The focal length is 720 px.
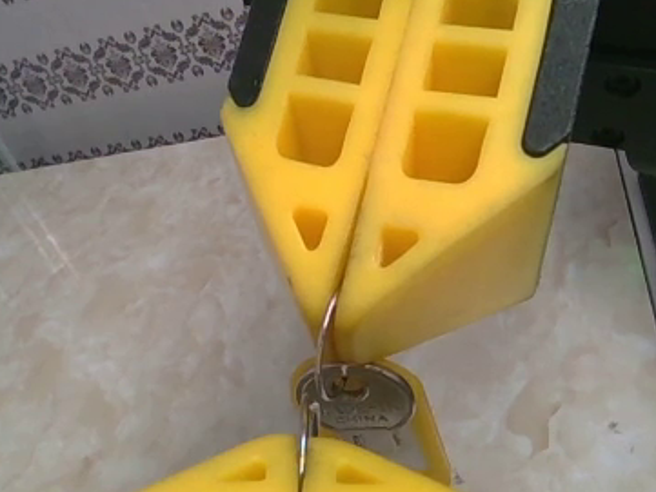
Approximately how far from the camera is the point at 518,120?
97mm

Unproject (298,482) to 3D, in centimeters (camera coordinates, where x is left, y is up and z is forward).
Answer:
(0.3, -2.6, 7.9)

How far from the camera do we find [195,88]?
799mm

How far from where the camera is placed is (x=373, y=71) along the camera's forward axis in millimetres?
105

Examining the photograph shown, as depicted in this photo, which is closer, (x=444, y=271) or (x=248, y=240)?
(x=444, y=271)

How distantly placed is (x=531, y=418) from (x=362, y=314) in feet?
1.109

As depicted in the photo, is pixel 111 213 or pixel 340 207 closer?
pixel 340 207

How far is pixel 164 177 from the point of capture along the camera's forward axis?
71.9 centimetres

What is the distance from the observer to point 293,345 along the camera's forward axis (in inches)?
19.56

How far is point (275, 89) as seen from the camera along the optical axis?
107 mm

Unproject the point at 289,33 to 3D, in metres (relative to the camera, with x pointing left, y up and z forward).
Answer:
(0.006, 0.033, 0.110)

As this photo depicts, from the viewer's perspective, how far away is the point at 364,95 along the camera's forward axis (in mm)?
104

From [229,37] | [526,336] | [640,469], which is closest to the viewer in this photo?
[640,469]

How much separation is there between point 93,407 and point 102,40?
447 mm

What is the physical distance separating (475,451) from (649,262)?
16.9cm

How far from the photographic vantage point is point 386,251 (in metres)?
0.099

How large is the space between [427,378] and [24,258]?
43.6 centimetres
